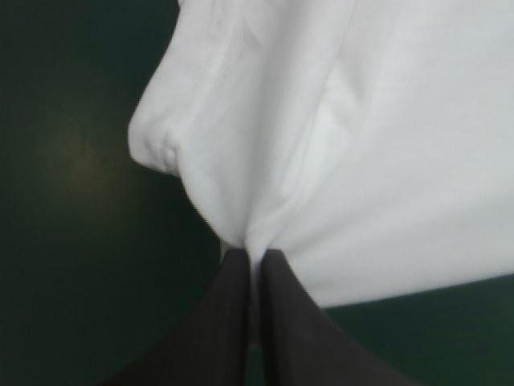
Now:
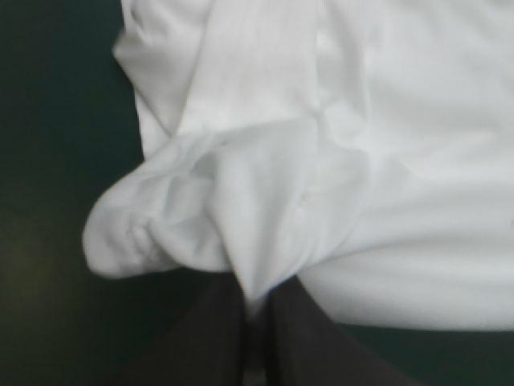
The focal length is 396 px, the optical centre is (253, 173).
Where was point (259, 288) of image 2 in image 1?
moved
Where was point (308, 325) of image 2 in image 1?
on the gripper
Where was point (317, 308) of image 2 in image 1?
on the gripper
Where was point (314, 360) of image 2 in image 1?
on the gripper
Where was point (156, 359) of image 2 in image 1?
on the gripper
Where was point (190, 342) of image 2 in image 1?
on the gripper
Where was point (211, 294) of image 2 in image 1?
on the gripper
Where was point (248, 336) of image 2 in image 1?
on the gripper
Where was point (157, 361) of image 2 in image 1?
on the gripper
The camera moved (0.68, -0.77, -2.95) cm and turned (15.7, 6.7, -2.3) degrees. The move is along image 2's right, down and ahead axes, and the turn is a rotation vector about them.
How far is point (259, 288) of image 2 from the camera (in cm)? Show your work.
Same point in image 1: it moved, so can't triangulate
Depth by eye ≈ 9.6 cm
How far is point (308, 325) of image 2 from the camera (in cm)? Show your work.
Same point in image 1: it moves with the camera, so can't triangulate
Depth by eye ≈ 7.7 cm
